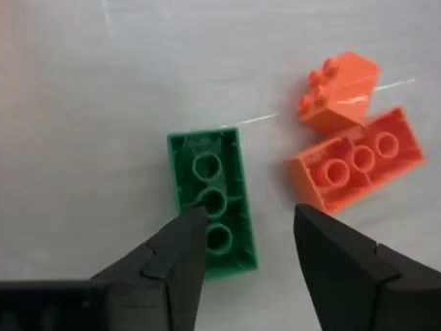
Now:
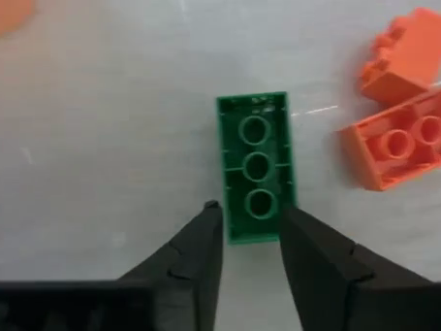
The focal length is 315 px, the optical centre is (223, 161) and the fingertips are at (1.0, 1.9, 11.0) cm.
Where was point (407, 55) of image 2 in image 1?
[341, 93]
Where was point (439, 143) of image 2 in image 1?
[369, 169]
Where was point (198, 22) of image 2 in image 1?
[132, 53]
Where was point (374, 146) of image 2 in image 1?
[316, 174]
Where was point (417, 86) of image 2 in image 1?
[350, 121]
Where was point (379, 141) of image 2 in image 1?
[320, 170]
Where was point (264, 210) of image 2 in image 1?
[220, 245]
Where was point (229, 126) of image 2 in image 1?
[181, 163]
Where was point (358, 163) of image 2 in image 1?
[304, 192]
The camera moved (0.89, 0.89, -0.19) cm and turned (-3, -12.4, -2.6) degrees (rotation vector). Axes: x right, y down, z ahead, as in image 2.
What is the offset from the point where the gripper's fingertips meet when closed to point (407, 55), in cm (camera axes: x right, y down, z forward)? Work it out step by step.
Same point in image 1: (341, 93)
Lens distortion: small
With the camera's turn undone = (341, 93) rotated by (3, 12.4, 2.6) degrees = (433, 74)
Parallax in x = 433 - 407 = 26 px
Pixels from centre = 433 - 223 = 210 px
Depth = (focal length * move right - pixels from centre * move ahead) / parallax = (315 * 0.89 - 210 * (-0.19)) / 26 = (280.35 - (-39.9)) / 26 = 320.25 / 26 = 12.3 cm
Right of the camera = (x - centre x) * depth / focal length = (407 - 223) * 12.3 / 315 = 7.2 cm
Down from the camera = (y - centre y) * depth / focal length = (55 - 161) * 12.3 / 315 = -4.1 cm
Offset = (right, down, depth) - fingertips = (7.2, -4.1, 12.3) - (1.0, 1.9, 11.0) = (6.2, -6.0, 1.3) cm
If I closed now, would that point be between the fingertips? no
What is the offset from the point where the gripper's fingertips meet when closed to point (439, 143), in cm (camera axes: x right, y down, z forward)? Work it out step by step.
Same point in image 1: (369, 169)
Lens distortion: small, but there's too little parallax to triangulate reliably
Depth ≈ 14.3 cm
Right of the camera = (x - centre x) * depth / focal length = (439 - 223) * 14.3 / 315 = 9.8 cm
Down from the camera = (y - centre y) * depth / focal length = (143 - 161) * 14.3 / 315 = -0.8 cm
Offset = (right, down, depth) - fingertips = (9.8, -0.8, 14.3) - (1.0, 1.9, 11.0) = (8.8, -2.7, 3.3) cm
If I closed now, would that point be between the fingertips? no
